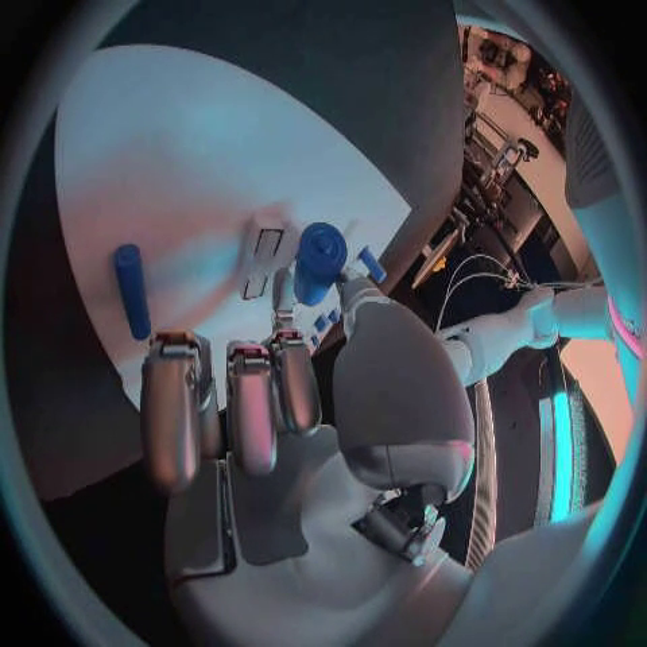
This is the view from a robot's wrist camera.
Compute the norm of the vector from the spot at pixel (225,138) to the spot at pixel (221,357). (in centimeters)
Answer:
18 centimeters
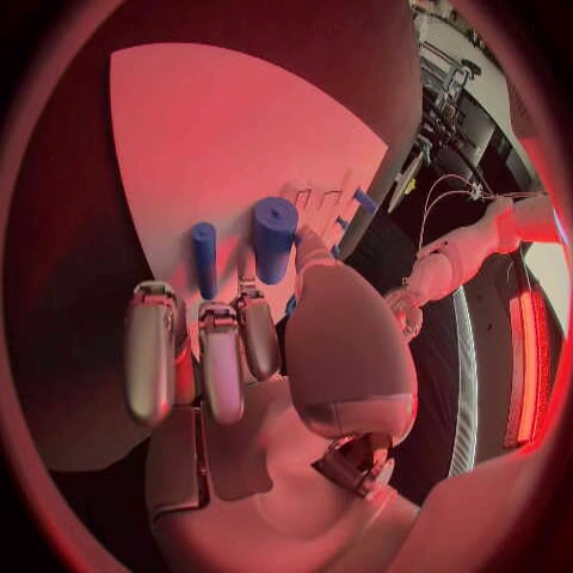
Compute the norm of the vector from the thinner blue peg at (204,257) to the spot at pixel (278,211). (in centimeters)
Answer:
6 centimeters
